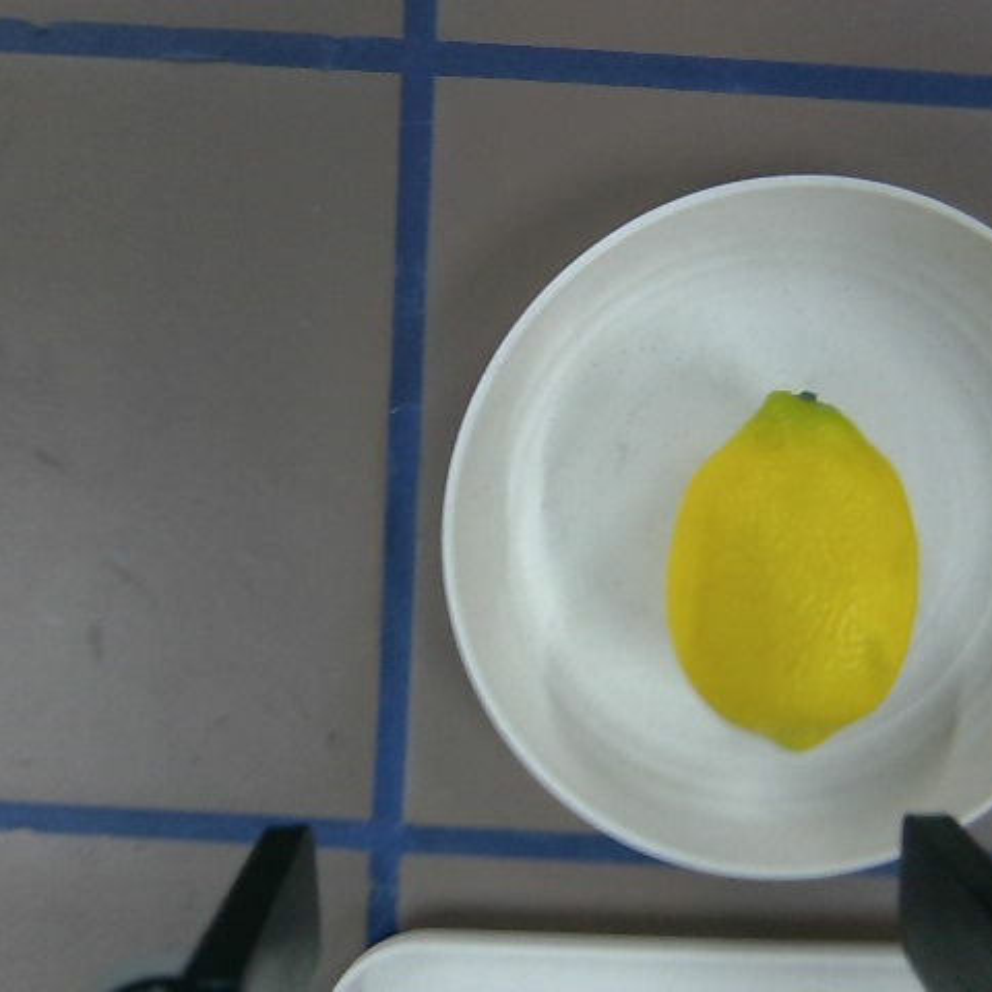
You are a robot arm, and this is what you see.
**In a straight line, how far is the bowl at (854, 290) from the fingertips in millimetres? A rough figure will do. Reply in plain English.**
Distance from the fingertips to the bowl: 190 millimetres.

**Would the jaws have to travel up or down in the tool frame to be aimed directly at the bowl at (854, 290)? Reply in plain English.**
The gripper should go up.

